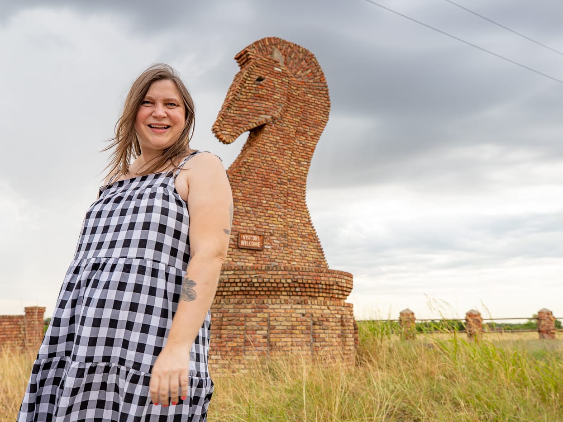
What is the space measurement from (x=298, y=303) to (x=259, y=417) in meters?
3.76

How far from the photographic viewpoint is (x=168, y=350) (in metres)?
1.44

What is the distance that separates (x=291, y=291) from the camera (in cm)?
811

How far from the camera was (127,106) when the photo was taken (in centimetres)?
185

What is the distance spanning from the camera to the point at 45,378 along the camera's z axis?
1.68 meters

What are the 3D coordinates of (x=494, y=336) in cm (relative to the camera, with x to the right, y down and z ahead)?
(288, 170, 700)

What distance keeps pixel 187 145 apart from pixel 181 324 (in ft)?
2.39

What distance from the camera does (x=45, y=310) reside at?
1616 cm

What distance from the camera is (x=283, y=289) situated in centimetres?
805

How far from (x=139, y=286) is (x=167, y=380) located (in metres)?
0.31

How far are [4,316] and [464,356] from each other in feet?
46.7

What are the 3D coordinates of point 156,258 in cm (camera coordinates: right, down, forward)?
(-40, 15, 163)

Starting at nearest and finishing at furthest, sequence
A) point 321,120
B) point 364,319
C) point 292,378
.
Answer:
point 292,378, point 364,319, point 321,120

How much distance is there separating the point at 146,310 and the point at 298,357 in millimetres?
6115

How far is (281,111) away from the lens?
11.0 meters

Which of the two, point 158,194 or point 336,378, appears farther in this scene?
point 336,378

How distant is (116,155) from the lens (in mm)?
2035

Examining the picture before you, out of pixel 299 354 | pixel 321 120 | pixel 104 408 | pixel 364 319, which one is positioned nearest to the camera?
pixel 104 408

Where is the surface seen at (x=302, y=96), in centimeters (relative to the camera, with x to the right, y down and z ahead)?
(48, -261, 1167)

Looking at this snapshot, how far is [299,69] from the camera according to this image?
465 inches

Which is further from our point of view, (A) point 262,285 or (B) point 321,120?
(B) point 321,120

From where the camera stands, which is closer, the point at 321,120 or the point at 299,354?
the point at 299,354

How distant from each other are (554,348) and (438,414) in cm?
587
